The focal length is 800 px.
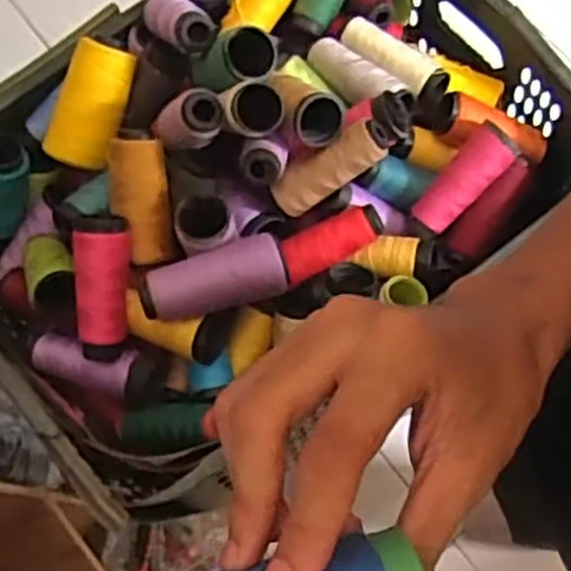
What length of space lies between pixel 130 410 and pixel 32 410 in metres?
0.086

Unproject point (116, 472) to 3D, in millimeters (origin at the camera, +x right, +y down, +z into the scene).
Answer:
(-141, 160, 709)

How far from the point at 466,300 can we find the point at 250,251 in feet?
1.254

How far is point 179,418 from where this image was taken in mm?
698

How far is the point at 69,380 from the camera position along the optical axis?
0.725m

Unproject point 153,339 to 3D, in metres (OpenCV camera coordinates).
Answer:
(-0.107, 0.045, 0.687)

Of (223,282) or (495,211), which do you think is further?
(495,211)

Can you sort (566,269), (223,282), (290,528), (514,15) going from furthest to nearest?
(514,15), (223,282), (566,269), (290,528)

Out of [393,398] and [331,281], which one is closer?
[393,398]

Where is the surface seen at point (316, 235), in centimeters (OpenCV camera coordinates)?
(2.9, -4.4, 70.1)

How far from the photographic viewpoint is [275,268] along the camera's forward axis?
2.160 ft

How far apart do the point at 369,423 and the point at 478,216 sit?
0.540m

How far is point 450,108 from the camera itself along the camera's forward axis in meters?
0.747

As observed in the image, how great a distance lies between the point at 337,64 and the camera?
0.759 m

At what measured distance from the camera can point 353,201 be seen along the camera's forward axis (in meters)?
0.718

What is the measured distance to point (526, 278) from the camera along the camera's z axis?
0.310 meters

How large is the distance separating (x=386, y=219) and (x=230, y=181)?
14.3cm

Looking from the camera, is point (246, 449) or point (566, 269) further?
point (566, 269)

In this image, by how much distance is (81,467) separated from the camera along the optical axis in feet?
2.130

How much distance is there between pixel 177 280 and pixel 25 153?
0.685 ft

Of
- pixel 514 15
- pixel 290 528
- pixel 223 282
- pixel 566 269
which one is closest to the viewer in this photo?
pixel 290 528

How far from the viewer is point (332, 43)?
0.763m

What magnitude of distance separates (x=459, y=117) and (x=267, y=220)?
19.7 cm
